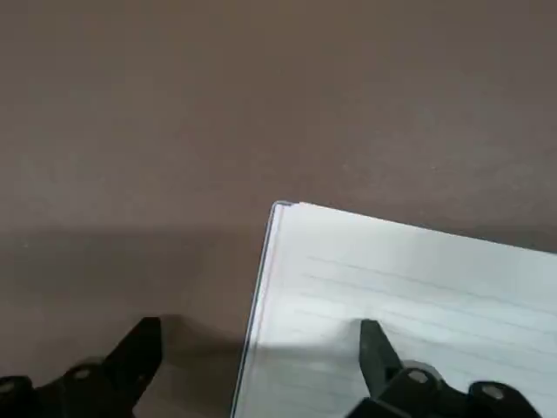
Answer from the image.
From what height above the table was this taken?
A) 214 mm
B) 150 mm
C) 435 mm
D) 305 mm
B)
